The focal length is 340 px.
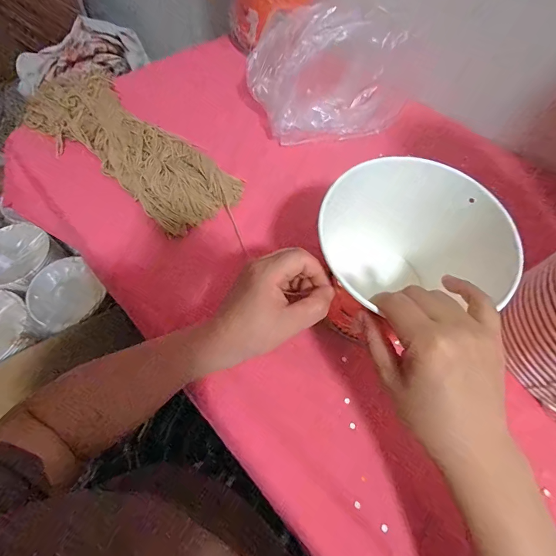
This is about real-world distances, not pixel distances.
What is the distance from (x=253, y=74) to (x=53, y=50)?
2.880ft

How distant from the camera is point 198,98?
684 mm

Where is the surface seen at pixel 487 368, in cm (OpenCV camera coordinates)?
(12.9, 5.5, 22.7)

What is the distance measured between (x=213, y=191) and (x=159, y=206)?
0.237 ft

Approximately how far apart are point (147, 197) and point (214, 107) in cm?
39.9

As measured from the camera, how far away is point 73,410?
29.6 centimetres

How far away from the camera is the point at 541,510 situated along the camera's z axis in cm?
22.4

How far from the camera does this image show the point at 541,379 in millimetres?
357

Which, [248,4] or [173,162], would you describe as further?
[248,4]

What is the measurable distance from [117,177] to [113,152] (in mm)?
36

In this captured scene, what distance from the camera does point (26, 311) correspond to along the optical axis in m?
0.648

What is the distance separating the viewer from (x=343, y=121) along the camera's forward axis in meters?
0.538

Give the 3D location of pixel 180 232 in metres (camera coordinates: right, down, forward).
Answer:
(-0.125, -0.059, 0.414)

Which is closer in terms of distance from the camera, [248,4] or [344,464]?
[344,464]

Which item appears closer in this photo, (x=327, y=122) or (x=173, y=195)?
(x=173, y=195)

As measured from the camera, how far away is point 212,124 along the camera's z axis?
72.3 centimetres

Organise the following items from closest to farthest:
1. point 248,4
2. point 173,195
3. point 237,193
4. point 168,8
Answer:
point 173,195
point 237,193
point 248,4
point 168,8

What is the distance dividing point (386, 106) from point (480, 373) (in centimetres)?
47.1

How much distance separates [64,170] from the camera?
19.07 inches

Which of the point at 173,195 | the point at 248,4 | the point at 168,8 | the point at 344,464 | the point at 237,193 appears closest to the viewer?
the point at 344,464

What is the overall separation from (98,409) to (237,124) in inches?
25.22

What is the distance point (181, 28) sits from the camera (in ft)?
4.068

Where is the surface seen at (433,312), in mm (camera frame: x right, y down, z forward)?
(102, 22, 235)
